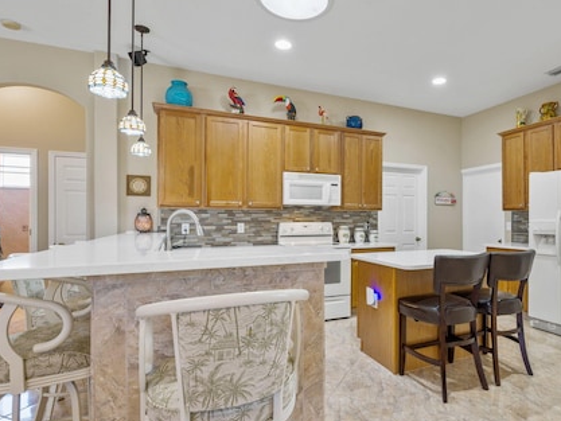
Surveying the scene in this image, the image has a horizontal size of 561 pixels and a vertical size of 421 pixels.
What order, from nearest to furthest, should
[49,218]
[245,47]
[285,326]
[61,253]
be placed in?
[285,326], [61,253], [245,47], [49,218]

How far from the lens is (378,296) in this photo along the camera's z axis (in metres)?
2.71

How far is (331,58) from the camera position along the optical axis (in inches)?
149

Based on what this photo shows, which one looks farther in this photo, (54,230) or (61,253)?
(54,230)

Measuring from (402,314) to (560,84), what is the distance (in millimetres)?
3778

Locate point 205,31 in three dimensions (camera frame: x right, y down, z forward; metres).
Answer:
(-0.64, -1.62, 3.46)

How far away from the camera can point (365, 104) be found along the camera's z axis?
504 centimetres

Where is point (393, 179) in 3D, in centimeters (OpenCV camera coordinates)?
(179, -47, 520)

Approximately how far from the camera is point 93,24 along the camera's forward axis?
3520mm

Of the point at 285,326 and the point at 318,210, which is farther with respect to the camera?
the point at 318,210

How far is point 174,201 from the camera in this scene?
4.03m

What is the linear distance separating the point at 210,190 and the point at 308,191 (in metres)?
1.15

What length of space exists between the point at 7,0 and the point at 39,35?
0.58 m

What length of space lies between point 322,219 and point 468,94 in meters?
2.66

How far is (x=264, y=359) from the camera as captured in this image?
0.99 meters

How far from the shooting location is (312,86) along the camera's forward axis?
183 inches

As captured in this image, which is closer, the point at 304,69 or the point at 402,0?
the point at 402,0

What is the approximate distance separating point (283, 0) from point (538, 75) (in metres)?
3.15

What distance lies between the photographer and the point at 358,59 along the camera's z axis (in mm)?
3759

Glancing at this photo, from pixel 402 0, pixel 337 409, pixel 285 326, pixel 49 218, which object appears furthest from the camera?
pixel 49 218

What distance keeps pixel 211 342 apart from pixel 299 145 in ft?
12.1

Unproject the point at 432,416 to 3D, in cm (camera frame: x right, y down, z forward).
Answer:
(93, 126, 191)

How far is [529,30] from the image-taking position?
291 cm
